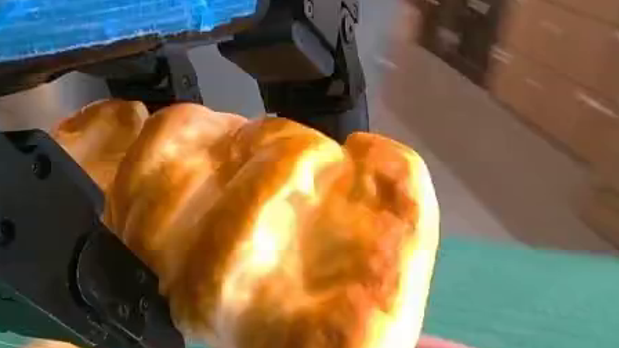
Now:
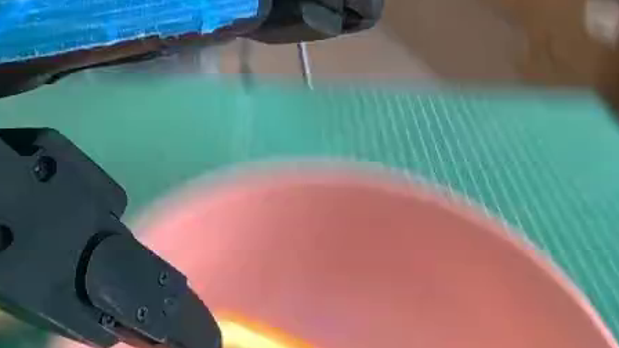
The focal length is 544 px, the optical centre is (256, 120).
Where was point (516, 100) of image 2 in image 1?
[584, 260]
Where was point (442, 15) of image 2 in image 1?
[502, 146]
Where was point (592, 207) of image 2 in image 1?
out of view
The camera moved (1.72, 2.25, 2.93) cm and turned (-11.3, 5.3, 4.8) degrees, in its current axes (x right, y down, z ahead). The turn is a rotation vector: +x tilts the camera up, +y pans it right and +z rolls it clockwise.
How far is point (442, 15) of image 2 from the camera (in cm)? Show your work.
Match in image 1: (502, 146)
Lens distortion: small
With the camera's turn undone = (502, 146) rotated by (11.3, -5.3, -4.8) degrees = (443, 21)
Parallax in y = 21 − 15 = 6 px, too small to triangulate
Depth ≈ 220.3 cm
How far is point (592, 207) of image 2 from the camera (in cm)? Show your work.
Match in image 1: out of view, so can't triangulate
Depth ≈ 38.4 cm
